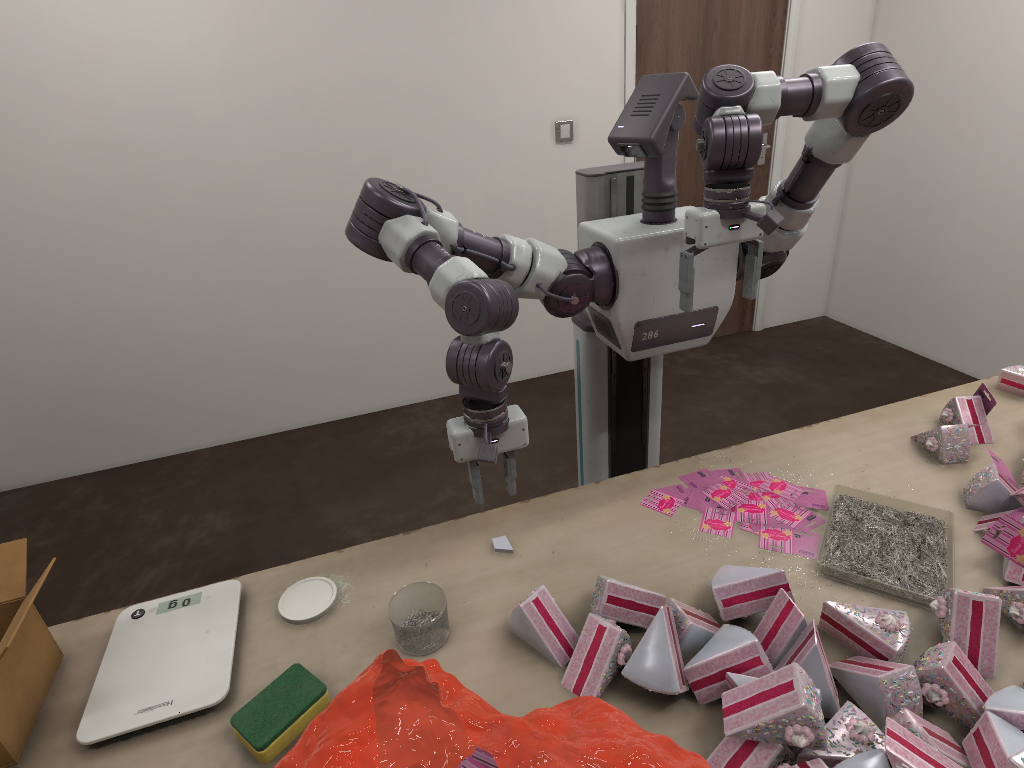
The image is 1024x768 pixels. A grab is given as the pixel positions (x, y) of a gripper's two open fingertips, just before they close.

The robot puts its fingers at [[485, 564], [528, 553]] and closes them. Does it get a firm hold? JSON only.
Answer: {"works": false, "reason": "misses"}

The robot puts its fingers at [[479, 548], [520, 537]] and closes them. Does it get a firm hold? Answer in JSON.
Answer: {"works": true}

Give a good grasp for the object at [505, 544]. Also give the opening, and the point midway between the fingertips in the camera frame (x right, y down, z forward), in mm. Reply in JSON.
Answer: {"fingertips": [[483, 555], [520, 538]], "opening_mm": 69, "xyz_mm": [-16, 260, 959]}

